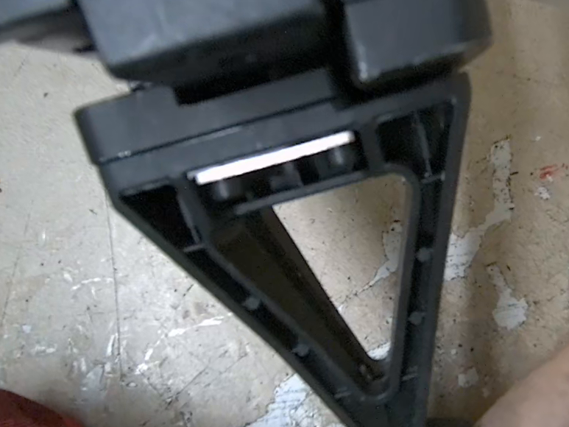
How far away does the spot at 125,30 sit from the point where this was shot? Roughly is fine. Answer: Approximately 7 cm.
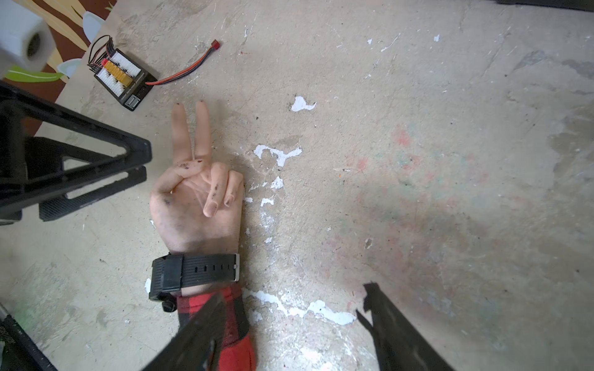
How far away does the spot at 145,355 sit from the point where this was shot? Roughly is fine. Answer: Approximately 23 cm.
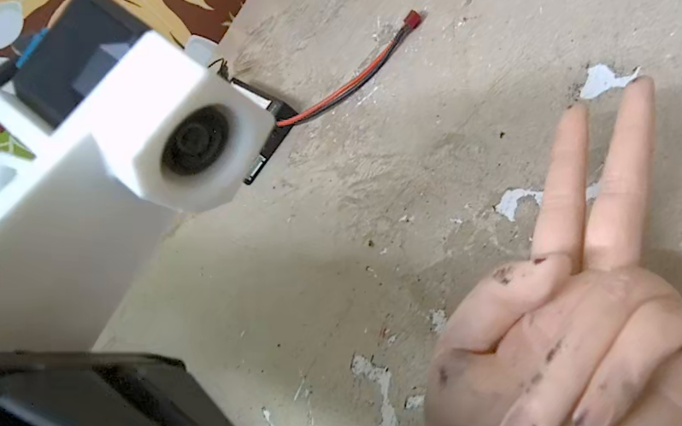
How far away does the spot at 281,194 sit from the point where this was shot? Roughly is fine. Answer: Approximately 45 cm.
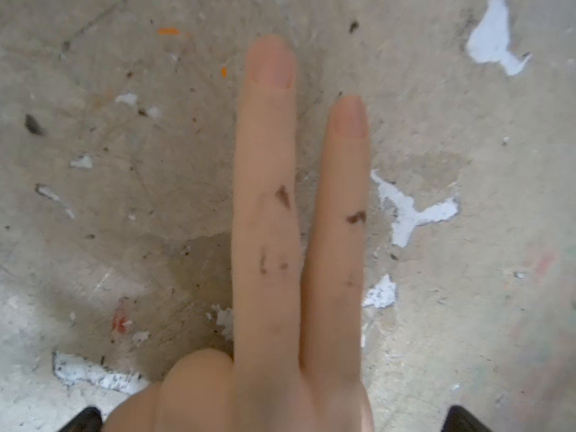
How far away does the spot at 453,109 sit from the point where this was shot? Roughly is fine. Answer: Approximately 13 cm.
